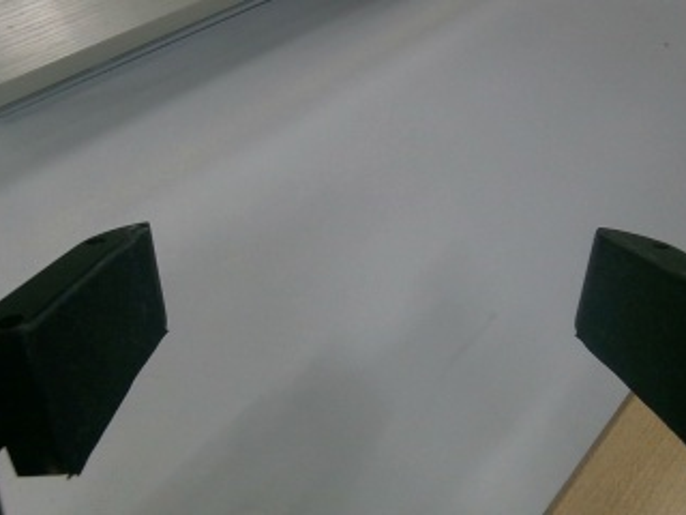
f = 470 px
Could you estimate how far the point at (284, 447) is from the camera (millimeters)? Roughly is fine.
The depth is 132 mm.
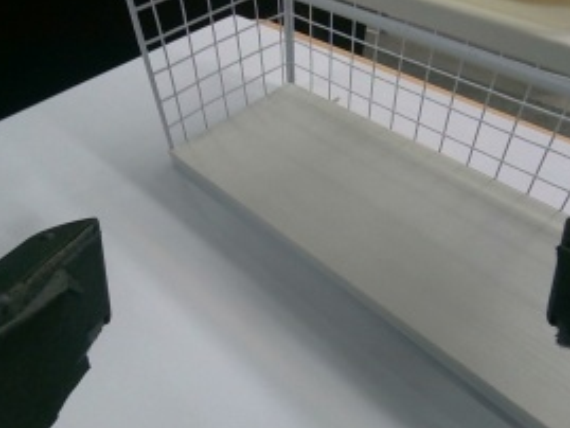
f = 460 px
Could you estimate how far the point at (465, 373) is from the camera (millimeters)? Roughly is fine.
The depth is 263 mm.
